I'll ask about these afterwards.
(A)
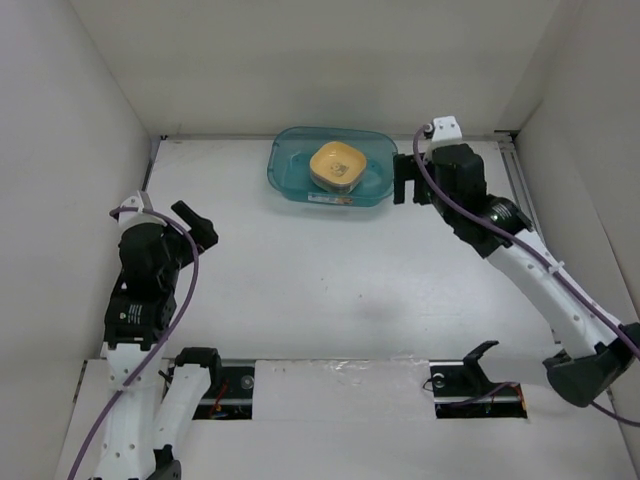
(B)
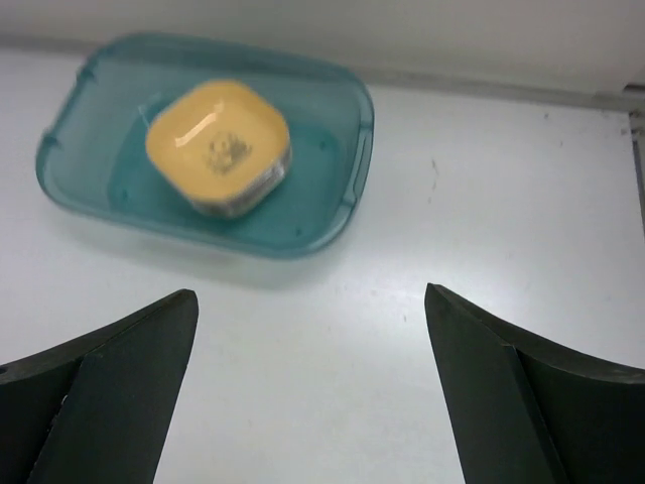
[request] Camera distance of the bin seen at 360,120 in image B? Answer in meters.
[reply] 0.450 m
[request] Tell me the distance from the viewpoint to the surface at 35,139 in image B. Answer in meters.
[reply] 0.548 m
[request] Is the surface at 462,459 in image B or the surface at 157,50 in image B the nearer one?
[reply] the surface at 462,459 in image B
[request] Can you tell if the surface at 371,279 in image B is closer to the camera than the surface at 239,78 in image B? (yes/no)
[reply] yes
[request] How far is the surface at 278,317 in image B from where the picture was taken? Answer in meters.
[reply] 0.458 m
